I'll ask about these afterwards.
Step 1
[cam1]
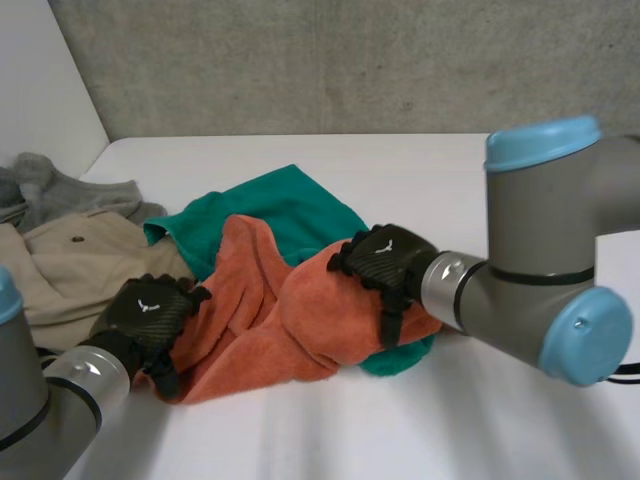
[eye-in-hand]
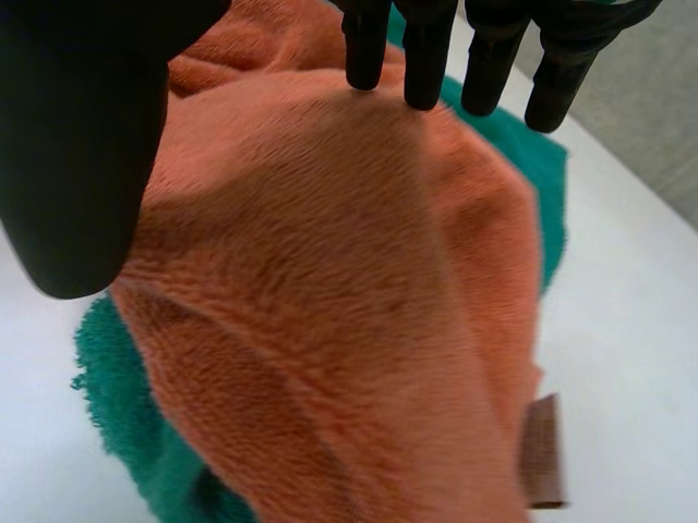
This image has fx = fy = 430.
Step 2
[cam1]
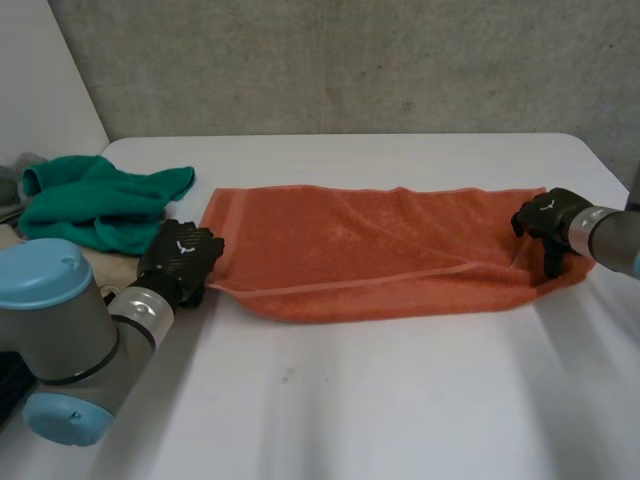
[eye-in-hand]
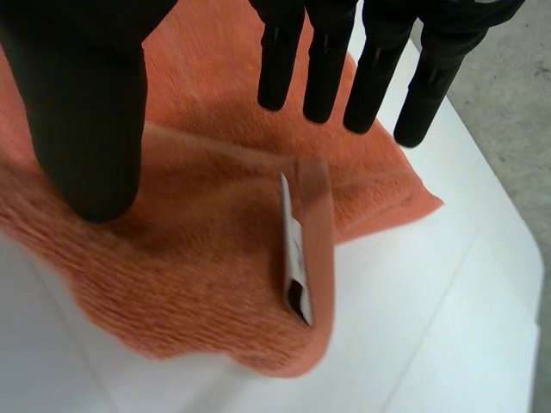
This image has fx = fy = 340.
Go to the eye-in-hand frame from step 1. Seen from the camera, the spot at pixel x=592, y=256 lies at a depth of three hundred ninety millimetres.
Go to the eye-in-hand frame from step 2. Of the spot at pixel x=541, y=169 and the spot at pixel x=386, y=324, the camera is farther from the spot at pixel x=541, y=169.
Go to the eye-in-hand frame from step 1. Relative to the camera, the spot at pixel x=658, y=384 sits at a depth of three hundred two millimetres.
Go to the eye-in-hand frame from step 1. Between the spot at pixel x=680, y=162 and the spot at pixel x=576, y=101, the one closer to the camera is the spot at pixel x=680, y=162.
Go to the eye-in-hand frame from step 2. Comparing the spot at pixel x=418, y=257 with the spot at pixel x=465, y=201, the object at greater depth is the spot at pixel x=465, y=201.
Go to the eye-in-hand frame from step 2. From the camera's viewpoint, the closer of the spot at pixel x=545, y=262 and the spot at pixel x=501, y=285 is the spot at pixel x=501, y=285.
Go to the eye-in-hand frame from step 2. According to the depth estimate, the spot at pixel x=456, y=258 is three hundred nineteen millimetres from the camera.
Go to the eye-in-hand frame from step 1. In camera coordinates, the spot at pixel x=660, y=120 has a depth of five hundred seventy millimetres.
